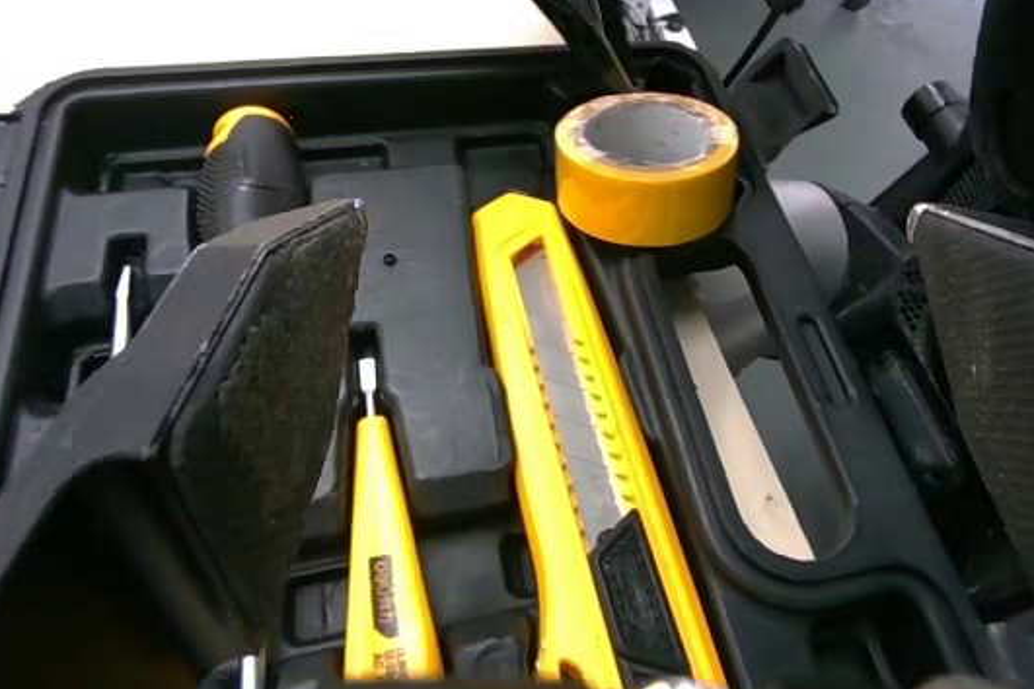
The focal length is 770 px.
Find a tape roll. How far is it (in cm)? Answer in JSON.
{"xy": [647, 158], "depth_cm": 21.0}
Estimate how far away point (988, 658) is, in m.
0.150
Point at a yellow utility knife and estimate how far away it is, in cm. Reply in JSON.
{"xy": [622, 606], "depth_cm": 15.3}
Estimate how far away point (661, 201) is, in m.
0.202
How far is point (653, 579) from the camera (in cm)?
15.7
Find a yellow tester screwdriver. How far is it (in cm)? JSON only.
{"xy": [392, 639], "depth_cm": 14.3}
